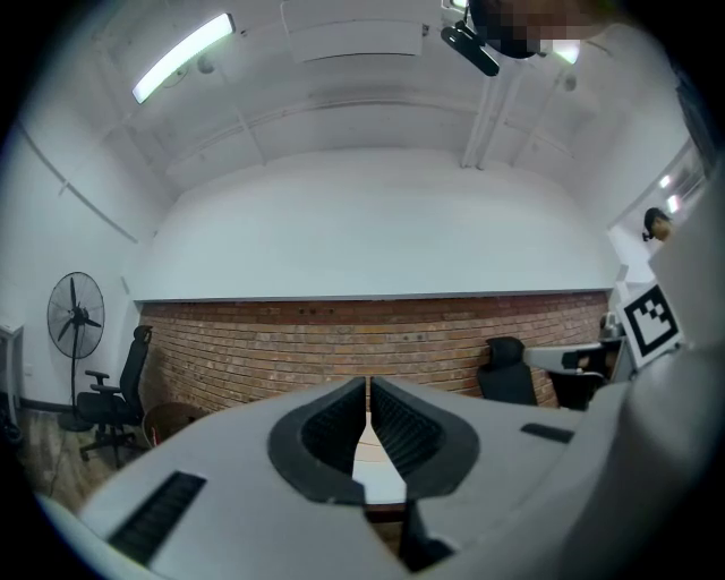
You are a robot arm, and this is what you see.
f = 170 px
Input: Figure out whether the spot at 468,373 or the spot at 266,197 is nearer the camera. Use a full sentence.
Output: For the spot at 266,197 versus the spot at 468,373, closer to the camera is the spot at 468,373.
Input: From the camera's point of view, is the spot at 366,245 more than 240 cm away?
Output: No.
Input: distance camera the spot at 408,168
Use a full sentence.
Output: Looking through the camera, the spot at 408,168 is about 132.9 cm away.
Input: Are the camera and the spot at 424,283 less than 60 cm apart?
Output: No.
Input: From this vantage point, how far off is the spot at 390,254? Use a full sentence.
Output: The distance from the camera to the spot at 390,254 is 99.4 cm.
